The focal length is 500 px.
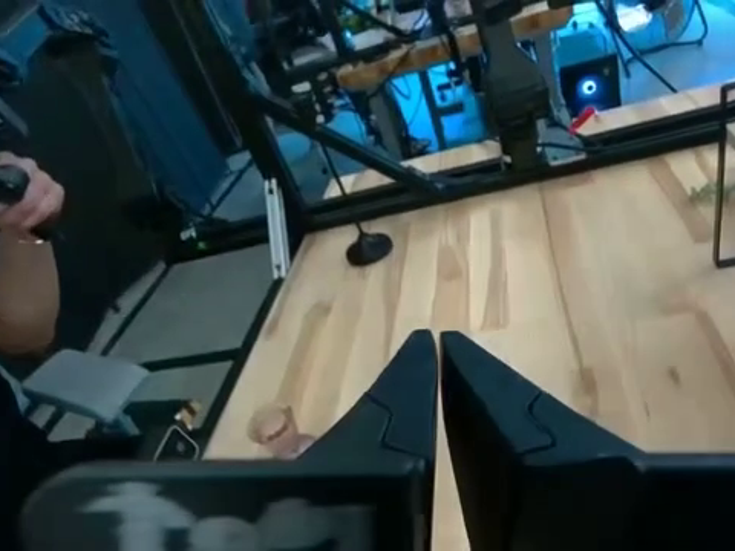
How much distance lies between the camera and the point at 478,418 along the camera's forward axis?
0.242 ft

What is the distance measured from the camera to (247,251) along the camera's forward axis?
907 millimetres

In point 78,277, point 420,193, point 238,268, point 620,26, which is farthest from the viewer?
point 620,26

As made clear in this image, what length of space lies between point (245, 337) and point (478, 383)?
0.609 meters

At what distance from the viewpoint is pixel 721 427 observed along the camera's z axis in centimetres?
34.5

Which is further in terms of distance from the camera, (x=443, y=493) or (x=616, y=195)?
(x=616, y=195)

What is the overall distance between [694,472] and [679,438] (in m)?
0.394

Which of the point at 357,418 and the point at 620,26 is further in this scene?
the point at 620,26

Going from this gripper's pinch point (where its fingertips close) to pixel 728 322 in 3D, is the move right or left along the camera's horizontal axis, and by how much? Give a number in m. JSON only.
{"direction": "right", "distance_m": 0.296}

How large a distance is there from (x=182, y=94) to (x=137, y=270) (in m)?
1.349

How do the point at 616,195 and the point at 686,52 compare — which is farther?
the point at 686,52

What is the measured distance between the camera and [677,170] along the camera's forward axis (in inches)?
23.87

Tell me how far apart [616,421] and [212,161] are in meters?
3.778

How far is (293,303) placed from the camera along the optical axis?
68.5 cm

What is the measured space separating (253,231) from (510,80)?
49.2cm

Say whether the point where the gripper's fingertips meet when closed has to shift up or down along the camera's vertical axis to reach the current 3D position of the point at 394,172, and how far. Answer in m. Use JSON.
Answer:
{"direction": "up", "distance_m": 0.171}

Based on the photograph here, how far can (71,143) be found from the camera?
8.688 ft

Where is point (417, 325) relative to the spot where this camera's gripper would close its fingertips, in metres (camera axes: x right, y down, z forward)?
(0.039, 0.038, 0.450)

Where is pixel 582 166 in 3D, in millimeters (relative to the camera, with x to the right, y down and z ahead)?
(302, -153, 678)

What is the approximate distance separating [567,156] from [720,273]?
0.288 meters

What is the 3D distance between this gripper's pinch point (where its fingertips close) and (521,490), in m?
0.051

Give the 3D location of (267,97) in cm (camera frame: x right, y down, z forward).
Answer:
(-13.8, -24.8, 70.1)

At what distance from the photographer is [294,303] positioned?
684mm

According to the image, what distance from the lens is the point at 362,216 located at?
0.799m

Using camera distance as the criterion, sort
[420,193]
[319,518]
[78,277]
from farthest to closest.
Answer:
[78,277] > [420,193] > [319,518]

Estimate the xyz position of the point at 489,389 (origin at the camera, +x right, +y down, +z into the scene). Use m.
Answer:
(0.019, 0.017, 0.076)

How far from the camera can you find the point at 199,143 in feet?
12.093
